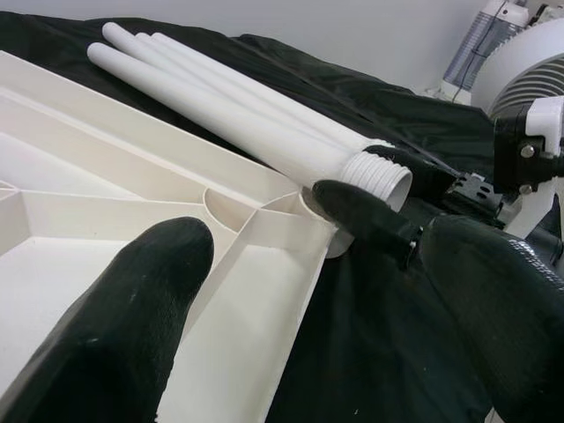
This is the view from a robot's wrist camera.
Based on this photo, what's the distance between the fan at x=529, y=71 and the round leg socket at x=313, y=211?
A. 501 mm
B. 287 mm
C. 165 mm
A. 501 mm

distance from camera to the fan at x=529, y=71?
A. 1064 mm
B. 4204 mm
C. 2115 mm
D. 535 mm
D. 535 mm

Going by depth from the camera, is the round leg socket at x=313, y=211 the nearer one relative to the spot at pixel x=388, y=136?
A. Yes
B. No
A. Yes

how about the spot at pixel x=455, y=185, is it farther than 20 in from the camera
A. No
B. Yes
A. No

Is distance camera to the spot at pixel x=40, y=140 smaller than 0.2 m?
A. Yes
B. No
B. No

